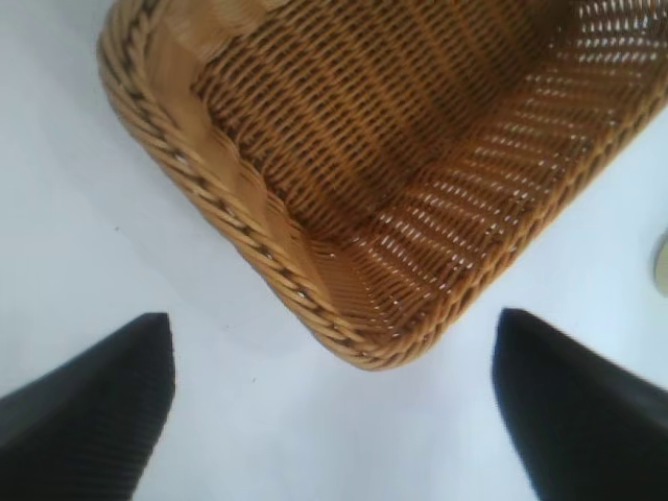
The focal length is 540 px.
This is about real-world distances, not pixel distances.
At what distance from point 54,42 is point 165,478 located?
239 millimetres

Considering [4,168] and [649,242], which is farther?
[649,242]

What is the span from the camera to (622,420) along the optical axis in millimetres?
75

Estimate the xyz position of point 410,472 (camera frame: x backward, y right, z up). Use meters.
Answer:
(-0.375, 0.049, -0.163)

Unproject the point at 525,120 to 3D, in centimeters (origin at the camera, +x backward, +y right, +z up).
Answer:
(-30.7, 10.5, 6.6)

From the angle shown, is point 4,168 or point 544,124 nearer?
point 4,168

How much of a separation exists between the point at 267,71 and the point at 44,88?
0.347 feet

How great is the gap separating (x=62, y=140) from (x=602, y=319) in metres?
0.39

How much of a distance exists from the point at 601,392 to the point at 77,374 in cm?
8.3

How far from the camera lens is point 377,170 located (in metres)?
0.30

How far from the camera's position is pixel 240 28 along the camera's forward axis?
25.9 centimetres

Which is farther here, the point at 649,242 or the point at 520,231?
the point at 649,242

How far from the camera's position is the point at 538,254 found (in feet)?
1.26

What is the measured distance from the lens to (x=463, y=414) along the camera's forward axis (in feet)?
1.26

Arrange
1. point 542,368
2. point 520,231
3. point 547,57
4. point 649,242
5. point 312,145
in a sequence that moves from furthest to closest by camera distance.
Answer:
point 649,242 → point 547,57 → point 312,145 → point 520,231 → point 542,368

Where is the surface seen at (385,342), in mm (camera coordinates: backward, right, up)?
(-236, 20, -47)

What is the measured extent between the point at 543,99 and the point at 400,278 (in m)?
0.14

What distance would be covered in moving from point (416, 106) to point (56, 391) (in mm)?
257

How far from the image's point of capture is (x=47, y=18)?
0.837ft

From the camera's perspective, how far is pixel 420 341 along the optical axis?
240 millimetres

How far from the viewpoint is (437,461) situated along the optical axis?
382 mm

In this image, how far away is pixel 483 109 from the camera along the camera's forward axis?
1.052 ft

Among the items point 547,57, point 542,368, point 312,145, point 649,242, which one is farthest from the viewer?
point 649,242
